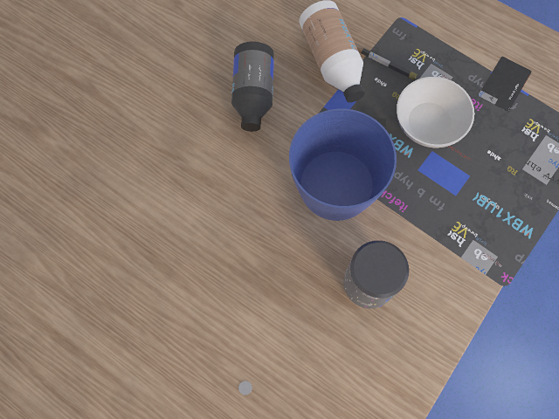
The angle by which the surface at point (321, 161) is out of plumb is 89 degrees.
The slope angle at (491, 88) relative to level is 0 degrees.
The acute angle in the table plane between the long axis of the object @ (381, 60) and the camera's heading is 55 degrees.
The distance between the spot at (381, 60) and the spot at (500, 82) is 193 mm.
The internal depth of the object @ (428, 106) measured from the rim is 36 mm.
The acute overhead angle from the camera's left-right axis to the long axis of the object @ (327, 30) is 70 degrees.
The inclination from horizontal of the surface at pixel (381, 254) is 0 degrees.
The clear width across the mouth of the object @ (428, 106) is 111 mm.
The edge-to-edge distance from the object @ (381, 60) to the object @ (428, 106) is 31 mm.
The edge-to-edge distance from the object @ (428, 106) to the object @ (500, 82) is 50 mm.
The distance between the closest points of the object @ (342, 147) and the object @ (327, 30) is 66 mm.
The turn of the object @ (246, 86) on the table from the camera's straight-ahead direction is 5 degrees.
